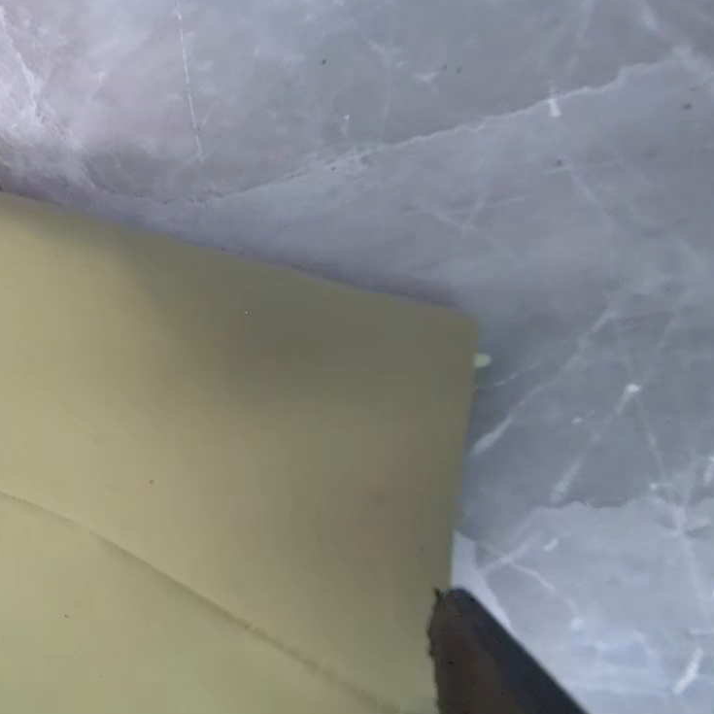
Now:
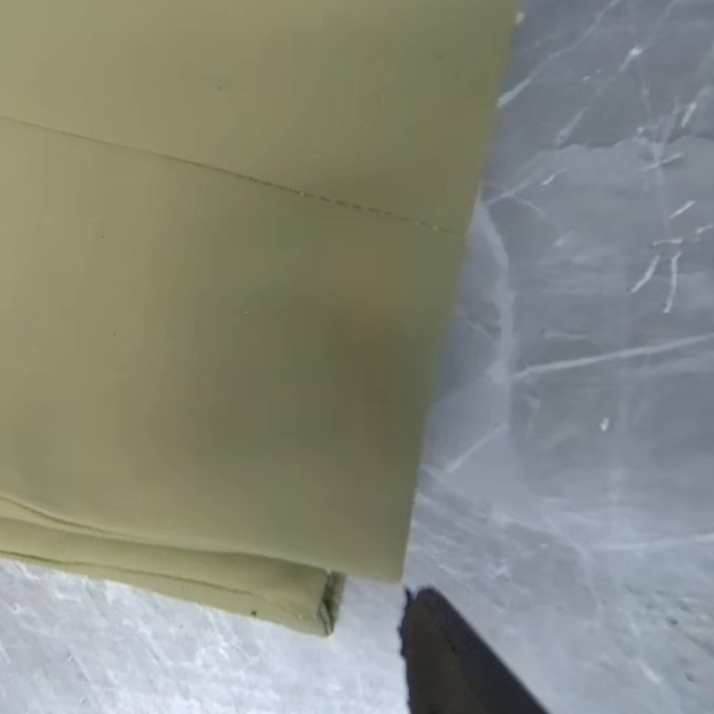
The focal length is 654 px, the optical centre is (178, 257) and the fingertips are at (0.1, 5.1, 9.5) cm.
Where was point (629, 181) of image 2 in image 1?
[649, 551]
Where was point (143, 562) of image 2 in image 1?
out of view
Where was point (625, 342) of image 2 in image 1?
out of view
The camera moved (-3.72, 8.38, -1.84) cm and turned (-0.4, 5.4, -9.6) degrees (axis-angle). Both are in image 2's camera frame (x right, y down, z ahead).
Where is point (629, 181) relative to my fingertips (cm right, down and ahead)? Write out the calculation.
Match in image 1: (649, 551)
Lens distortion: small
With the camera's turn undone = (649, 551) rotated by (0.4, -5.4, 9.6) degrees = (510, 594)
Parallax in y = 594 − 181 = 413 px
Pixels from centre = 594 − 257 = 337 px
Depth = (focal length × move down − pixels from centre × move ahead) ÷ parallax = (654 × 8.38 − 337 × (-1.84)) ÷ 413 = (5480.52 − (-620.08)) ÷ 413 = 6100.6 ÷ 413 = 14.8 cm
Right of the camera = (x − centre x) × depth ÷ focal length = (629 − 178) × 14.8 ÷ 654 = 10.2 cm
Down from the camera = (y − centre y) × depth ÷ focal length = (181 − 257) × 14.8 ÷ 654 = -1.7 cm
From the fingertips = (right, down, depth) − fingertips = (10.2, -1.7, 14.8) − (0.1, 5.1, 9.5) = (10.1, -6.8, 5.3) cm
Between the fingers? no
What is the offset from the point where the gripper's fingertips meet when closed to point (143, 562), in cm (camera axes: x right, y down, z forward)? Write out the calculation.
Match in image 1: out of view, so can't triangulate
Estimated depth ≈ 17.9 cm
Right of the camera ≈ -1.0 cm
Down from the camera ≈ 7.8 cm
From the fingertips = (right, down, depth) − fingertips = (-1.0, 7.8, 17.9) − (0.1, 5.1, 9.5) = (-1.1, 2.7, 8.4) cm
Between the fingers? no
